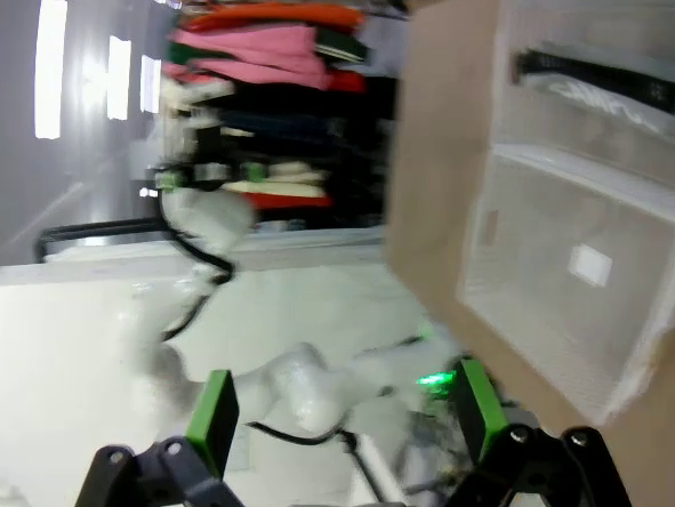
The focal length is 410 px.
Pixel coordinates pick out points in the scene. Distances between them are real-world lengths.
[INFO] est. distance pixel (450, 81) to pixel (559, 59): 36.6 cm
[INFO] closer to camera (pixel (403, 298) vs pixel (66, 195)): pixel (403, 298)
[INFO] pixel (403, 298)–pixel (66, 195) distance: 276.0 cm
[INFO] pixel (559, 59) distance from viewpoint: 33.4 cm
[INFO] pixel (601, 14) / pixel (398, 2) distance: 139.9 cm
